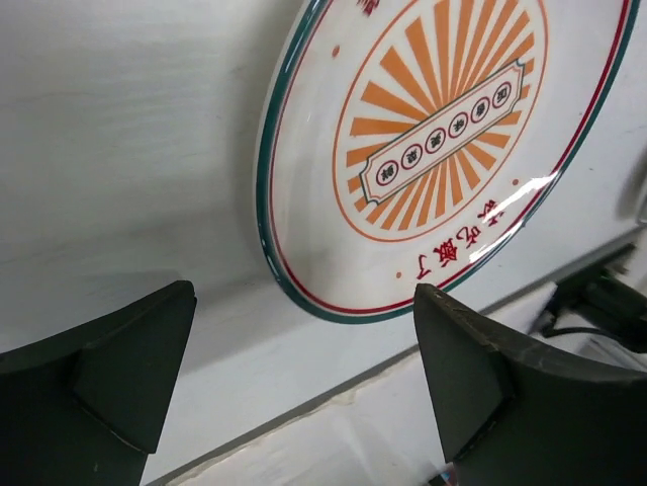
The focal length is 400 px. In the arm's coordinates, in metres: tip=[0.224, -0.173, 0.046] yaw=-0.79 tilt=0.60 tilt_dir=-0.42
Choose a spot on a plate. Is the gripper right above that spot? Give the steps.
Plate: at (423, 124)
Spot straight below the gripper: (258, 240)
Offset right in the image ~ 0.083 m
Offset up in the image ~ 0.036 m
Image right, in the arm's axes = (cos(yaw), sin(yaw)) = (cos(-0.79), sin(-0.79)) = (0.704, -0.710)
Image up, in the arm's axes = (-sin(yaw), cos(yaw)) = (0.710, 0.704)
Move = offset right * image right + offset up * image up = 0.083 * (0.704, -0.710) + 0.036 * (0.710, 0.704) = (0.084, -0.034) m
Target = tip + move = (0.224, -0.173) + (0.084, -0.034) = (0.308, -0.207) m
Distance to move = sqrt(0.084**2 + (-0.034)**2) = 0.091 m
Lined up (within 0.02 m)? 0.091 >= 0.02, so no
